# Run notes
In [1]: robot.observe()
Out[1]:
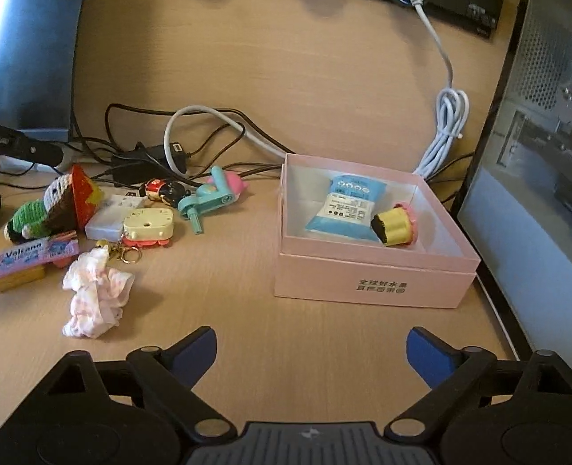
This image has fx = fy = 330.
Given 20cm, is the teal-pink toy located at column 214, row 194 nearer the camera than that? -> no
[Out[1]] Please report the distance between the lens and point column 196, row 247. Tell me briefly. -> Somewhere near 35.4cm.
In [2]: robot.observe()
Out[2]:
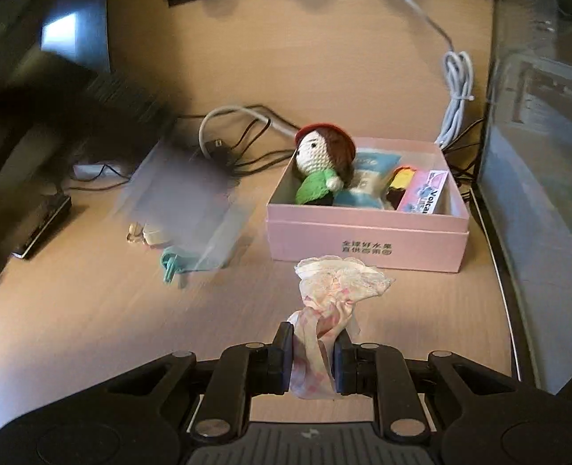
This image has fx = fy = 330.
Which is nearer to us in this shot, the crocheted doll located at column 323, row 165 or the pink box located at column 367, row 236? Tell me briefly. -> The pink box is closer to the camera.
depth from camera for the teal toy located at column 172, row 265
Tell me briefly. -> Its depth is about 34.1cm.
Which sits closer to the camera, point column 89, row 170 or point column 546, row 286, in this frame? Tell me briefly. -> I'd say point column 546, row 286.
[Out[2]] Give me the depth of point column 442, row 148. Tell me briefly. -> Roughly 43.6cm.
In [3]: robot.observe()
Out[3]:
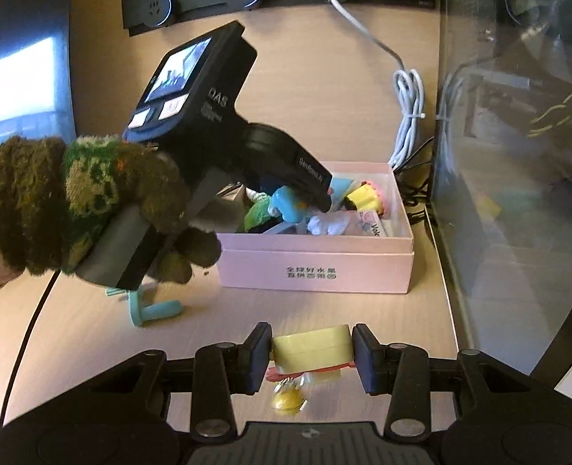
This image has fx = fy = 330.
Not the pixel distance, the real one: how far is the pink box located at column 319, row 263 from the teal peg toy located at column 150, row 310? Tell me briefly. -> 17.7cm or so.
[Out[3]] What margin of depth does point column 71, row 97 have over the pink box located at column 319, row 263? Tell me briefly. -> 9.3cm, approximately.
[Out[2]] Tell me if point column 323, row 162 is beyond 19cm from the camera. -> yes
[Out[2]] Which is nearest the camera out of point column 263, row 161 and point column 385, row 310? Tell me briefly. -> Point column 385, row 310 is closer.
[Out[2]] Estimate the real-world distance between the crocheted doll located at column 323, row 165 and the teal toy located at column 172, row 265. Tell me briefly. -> Close to 20.0cm.
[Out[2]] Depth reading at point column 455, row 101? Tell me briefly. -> Maybe 39.2cm.
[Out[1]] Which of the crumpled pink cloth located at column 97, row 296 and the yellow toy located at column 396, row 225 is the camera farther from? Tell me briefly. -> The yellow toy is more distant.
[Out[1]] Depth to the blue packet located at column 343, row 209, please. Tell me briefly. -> Somewhere near 38.1cm.
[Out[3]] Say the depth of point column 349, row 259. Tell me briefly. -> Point column 349, row 259 sits about 31.1cm away.
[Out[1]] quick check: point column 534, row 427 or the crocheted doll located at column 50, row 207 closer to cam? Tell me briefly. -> It looks like point column 534, row 427 is nearer.
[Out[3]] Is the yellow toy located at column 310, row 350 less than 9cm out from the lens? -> no
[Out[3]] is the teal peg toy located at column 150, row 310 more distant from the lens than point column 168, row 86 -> yes
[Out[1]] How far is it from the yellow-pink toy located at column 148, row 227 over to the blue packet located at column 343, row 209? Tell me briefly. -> Around 21.7cm, point to point.
